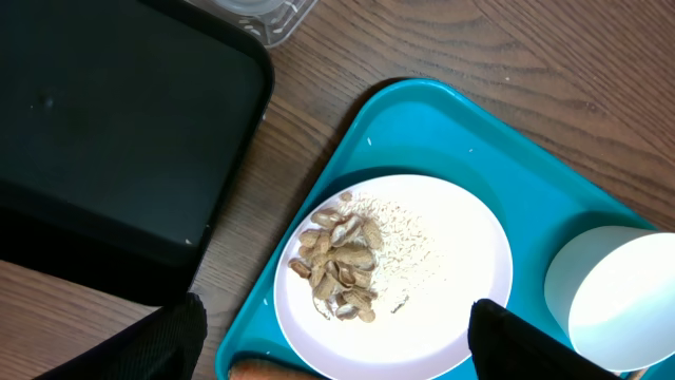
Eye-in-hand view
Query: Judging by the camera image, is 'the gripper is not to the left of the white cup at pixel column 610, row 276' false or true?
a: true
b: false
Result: b
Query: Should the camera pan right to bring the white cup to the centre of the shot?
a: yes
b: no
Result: a
